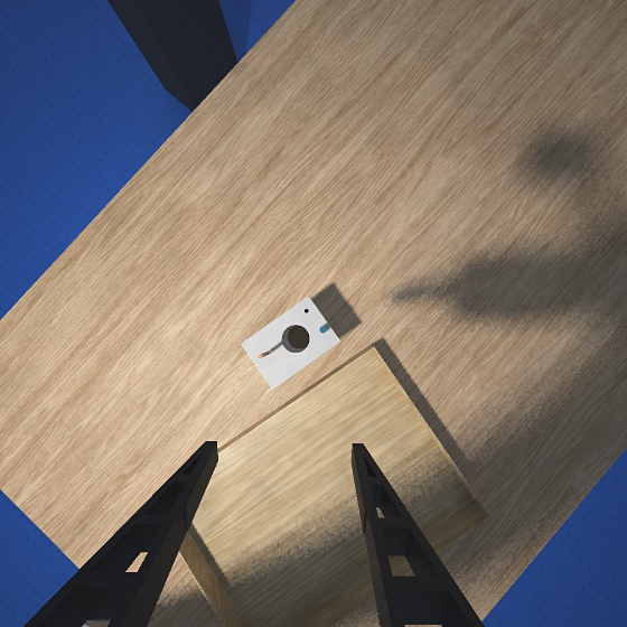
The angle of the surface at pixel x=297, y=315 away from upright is 90°.
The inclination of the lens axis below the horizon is 87°.
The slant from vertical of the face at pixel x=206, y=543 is 90°.
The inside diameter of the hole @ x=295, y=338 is 0.032 metres.
